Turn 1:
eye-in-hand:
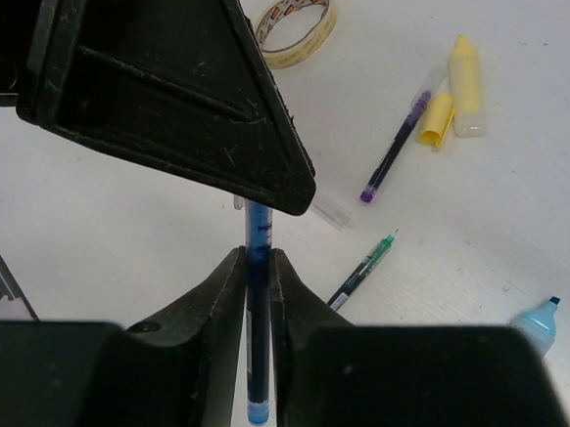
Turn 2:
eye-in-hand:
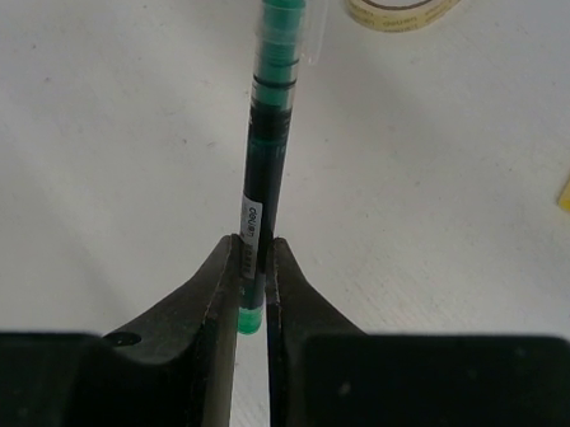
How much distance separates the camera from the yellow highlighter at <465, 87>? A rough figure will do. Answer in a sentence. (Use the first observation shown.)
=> The yellow highlighter at <465, 87> lies at roughly 13 inches from the camera.
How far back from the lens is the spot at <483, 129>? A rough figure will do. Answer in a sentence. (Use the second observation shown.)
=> Seen from the camera, the spot at <483, 129> lies at a depth of 13 inches.
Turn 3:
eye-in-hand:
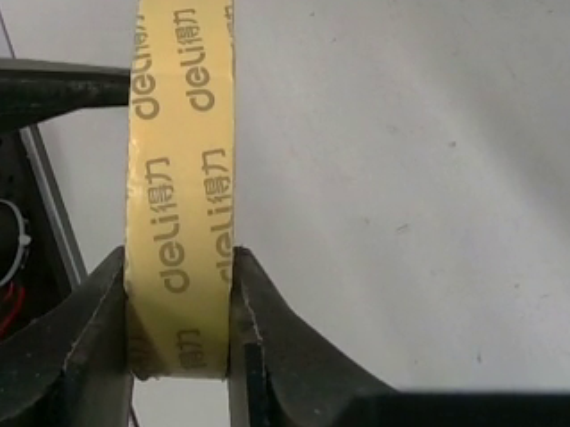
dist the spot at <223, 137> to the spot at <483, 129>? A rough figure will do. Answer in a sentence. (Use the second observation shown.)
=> distance from the spot at <223, 137> to the spot at <483, 129> is roughly 7 inches
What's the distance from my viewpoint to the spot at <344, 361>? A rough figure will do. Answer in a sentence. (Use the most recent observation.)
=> The spot at <344, 361> has a depth from the camera of 3 inches.
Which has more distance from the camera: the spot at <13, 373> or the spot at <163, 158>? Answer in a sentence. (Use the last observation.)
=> Of the spot at <163, 158> and the spot at <13, 373>, the one sitting further away is the spot at <163, 158>.
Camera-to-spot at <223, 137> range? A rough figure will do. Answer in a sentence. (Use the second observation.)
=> In camera coordinates, the spot at <223, 137> has a depth of 13 inches.
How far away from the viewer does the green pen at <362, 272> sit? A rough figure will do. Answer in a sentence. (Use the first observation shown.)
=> Along the camera's viewing axis, the green pen at <362, 272> is 11 inches out.
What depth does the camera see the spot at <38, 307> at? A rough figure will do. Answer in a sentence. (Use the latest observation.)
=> The camera sees the spot at <38, 307> at a depth of 19 inches.
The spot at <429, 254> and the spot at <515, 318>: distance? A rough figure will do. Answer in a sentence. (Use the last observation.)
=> The distance from the spot at <429, 254> to the spot at <515, 318> is 2 inches.
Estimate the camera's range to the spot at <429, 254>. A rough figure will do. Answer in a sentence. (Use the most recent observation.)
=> The range from the camera to the spot at <429, 254> is 13 inches.
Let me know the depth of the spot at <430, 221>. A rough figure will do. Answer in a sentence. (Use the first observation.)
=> The z-distance from the camera to the spot at <430, 221> is 12 inches.
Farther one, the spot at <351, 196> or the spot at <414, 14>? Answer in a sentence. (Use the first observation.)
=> Comparing how far the spot at <351, 196> and the spot at <414, 14> are from the camera, the farther is the spot at <414, 14>.
